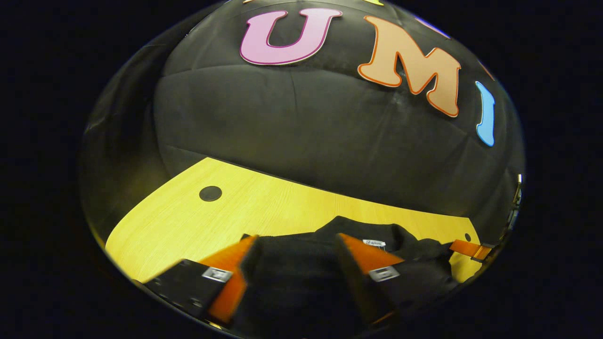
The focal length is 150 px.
distance from the garment located at (301, 283) to the yellow wooden table located at (282, 207):
17.2 cm
depth at the spot at (367, 250):
9.8 cm
deeper of the garment located at (301, 283) and the yellow wooden table located at (282, 207):
the yellow wooden table
